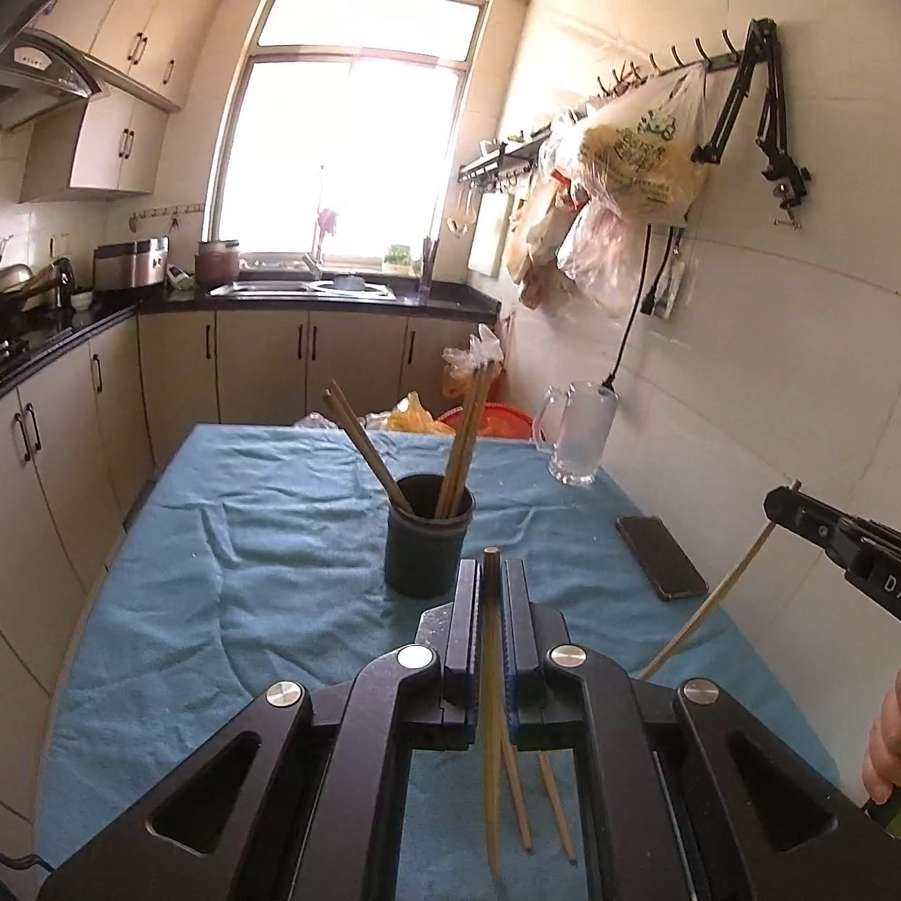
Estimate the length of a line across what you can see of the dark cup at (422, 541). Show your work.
Physical size ~ 12.4 cm
Edge pixels: (408, 595), (440, 476)
Size in the image = sqrt((440 - 408)**2 + (595 - 476)**2) = 123 px
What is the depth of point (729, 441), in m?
0.606
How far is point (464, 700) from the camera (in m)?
0.069
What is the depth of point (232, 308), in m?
1.257
